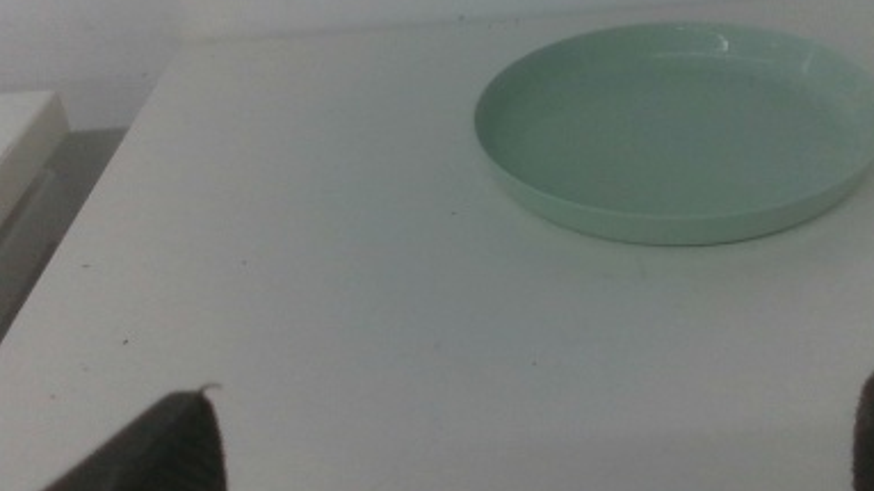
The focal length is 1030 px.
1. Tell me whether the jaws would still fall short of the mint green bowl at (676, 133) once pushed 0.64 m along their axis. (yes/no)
no
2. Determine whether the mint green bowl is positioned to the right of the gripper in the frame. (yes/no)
yes
